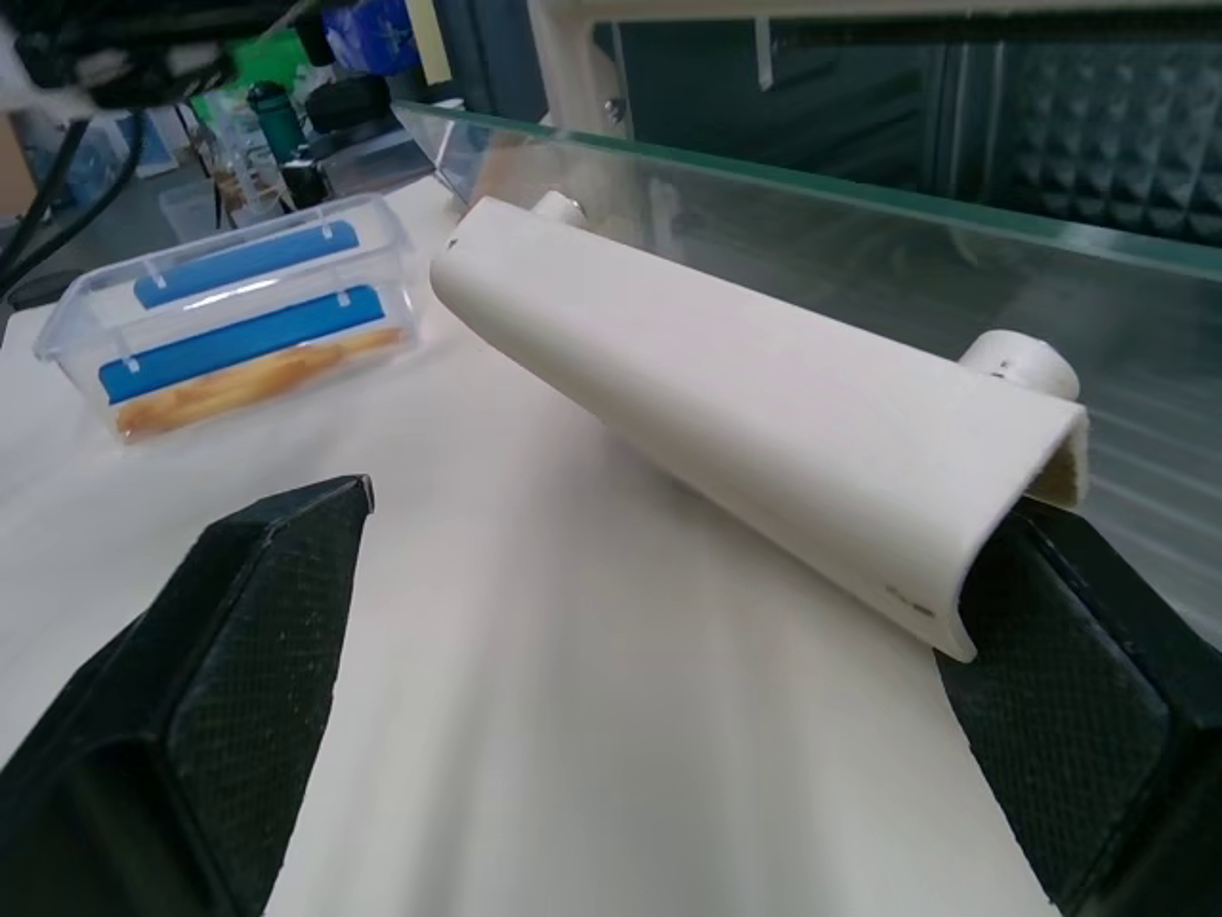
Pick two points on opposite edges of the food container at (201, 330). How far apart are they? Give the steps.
Physical size ≈ 17.4 cm
Edges: (62, 370), (407, 272)
Size in the image = sqrt((407 - 62)^2 + (370 - 272)^2) = 359 px
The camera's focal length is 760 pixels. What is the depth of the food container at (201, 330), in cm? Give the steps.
Distance from the camera = focal length * physical size / size in the image = 760 * 17.4 / 359 = 36.8 cm
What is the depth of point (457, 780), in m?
0.200
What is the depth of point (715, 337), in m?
0.119
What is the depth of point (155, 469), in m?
0.372
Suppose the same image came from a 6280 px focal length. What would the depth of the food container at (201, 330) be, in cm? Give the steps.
Distance from the camera = focal length * physical size / size in the image = 6280 * 17.4 / 359 = 304.4 cm
